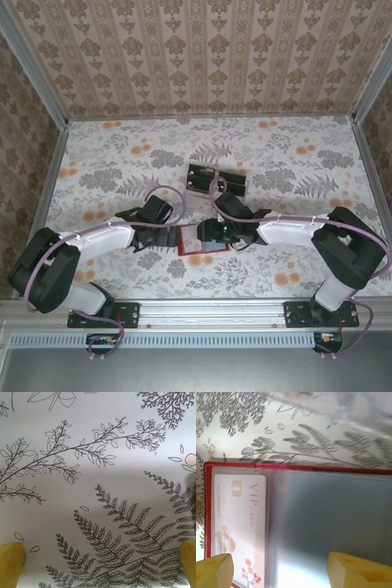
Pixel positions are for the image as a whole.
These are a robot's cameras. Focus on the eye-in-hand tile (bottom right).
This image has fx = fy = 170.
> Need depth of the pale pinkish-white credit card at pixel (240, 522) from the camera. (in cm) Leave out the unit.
13.3
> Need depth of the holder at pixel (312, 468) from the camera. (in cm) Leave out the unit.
10.4
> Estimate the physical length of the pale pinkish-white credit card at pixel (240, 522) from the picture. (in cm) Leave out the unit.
9.3
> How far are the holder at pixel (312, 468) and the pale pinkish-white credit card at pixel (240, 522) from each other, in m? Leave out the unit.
0.069
